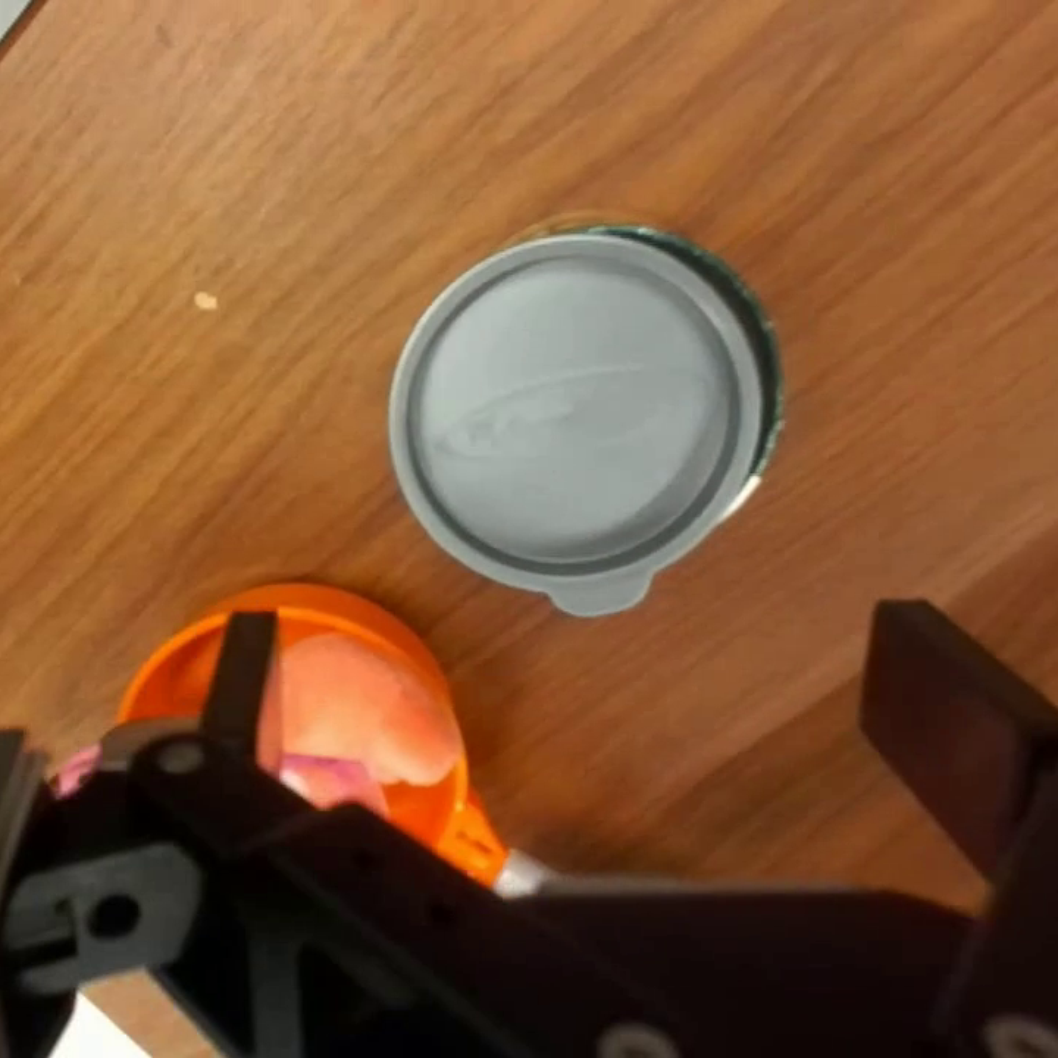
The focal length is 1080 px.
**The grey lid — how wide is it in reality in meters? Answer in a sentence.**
That'd be about 0.071 metres.

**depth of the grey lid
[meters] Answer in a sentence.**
I'd estimate 0.201 metres.

